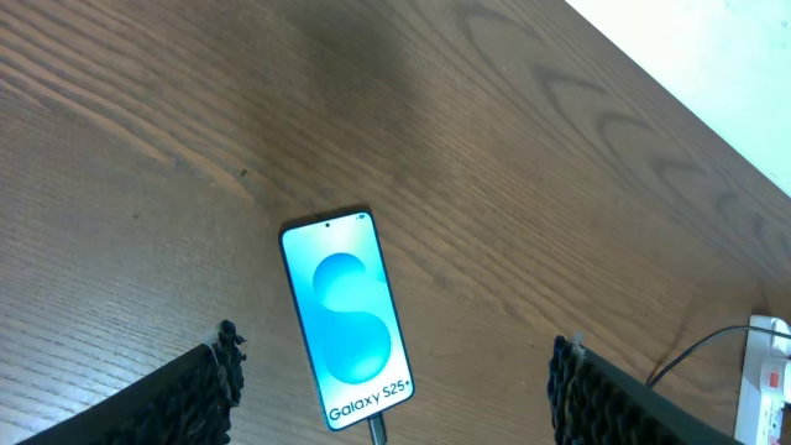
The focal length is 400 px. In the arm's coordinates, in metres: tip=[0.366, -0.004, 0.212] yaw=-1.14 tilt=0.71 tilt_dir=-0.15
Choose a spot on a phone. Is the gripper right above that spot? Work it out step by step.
Phone: pixel (330, 249)
Where the gripper would land: (267, 302)
Gap right in the image: about 0.042 m
Gap up in the image: about 0.039 m
Image right, in the arm's axes = (cos(yaw), sin(yaw)) = (cos(-1.14), sin(-1.14)) = (0.418, -0.909)
Image up, in the arm's axes = (-sin(yaw), cos(yaw)) = (0.909, 0.418)
Move = gap right * image right + gap up * image up = 0.042 * (0.418, -0.909) + 0.039 * (0.909, 0.418) = (0.053, -0.022) m
Target = tip + move = (0.366, -0.004) + (0.053, -0.022) = (0.419, -0.026) m
Distance to move = sqrt(0.053^2 + (-0.022)^2) = 0.057 m
Lined up (within 0.02 m)? 0.057 >= 0.02, so no
